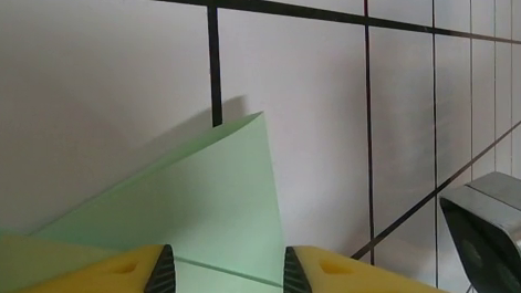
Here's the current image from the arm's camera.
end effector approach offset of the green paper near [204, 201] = 2.2 centimetres
